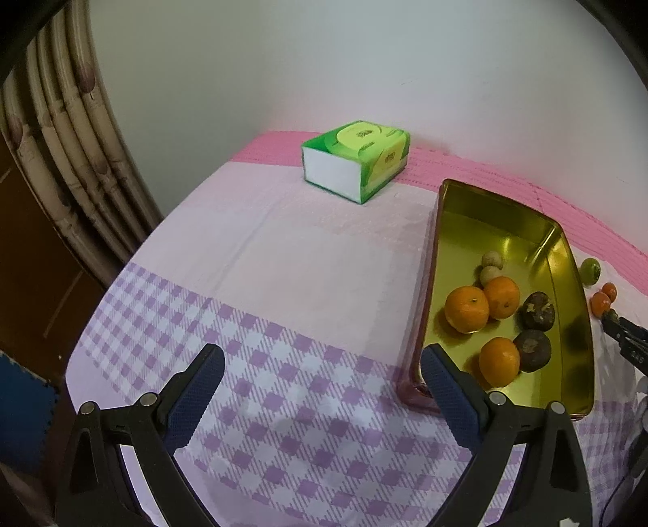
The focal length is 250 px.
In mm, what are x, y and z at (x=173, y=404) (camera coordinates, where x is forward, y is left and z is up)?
(63, 48, -42)

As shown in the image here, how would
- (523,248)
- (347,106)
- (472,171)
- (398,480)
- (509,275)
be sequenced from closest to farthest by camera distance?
1. (398,480)
2. (509,275)
3. (523,248)
4. (472,171)
5. (347,106)

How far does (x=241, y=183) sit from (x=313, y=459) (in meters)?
0.36

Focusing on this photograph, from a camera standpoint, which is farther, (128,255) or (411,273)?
(128,255)

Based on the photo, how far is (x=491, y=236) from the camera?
0.837ft

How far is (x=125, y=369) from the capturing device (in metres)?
0.18

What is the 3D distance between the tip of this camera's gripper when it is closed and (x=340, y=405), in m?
0.07

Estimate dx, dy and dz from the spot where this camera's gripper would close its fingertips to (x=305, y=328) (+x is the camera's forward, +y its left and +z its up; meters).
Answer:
(0.074, 0.014, -0.010)

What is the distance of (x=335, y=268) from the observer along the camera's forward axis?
9.48 inches

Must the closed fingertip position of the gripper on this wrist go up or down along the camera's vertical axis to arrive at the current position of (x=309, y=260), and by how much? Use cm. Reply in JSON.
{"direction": "up", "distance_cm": 4.9}

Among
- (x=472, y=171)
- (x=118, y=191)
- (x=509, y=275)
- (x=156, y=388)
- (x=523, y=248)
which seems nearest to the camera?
(x=156, y=388)

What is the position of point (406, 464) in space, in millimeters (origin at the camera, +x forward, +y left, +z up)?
(132, -59, -134)

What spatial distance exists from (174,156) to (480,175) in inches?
32.86

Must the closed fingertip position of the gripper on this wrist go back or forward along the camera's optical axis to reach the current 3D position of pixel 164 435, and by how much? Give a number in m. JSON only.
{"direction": "back", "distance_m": 0.079}

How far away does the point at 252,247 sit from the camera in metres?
0.27

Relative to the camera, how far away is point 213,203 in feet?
1.08

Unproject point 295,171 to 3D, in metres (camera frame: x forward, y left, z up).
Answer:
(0.360, 0.041, 0.158)

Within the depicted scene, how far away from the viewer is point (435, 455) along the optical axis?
0.13m

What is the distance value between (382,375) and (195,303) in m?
0.18

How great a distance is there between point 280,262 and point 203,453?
0.631 feet

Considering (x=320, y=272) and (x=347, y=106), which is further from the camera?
(x=347, y=106)

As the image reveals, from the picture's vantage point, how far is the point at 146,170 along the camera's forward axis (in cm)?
74.2

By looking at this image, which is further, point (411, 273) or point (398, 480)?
point (411, 273)

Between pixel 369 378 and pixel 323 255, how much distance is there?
5.05 inches

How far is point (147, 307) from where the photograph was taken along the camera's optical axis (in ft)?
0.74

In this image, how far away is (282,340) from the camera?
19.8cm

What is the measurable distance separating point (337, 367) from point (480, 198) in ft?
0.82
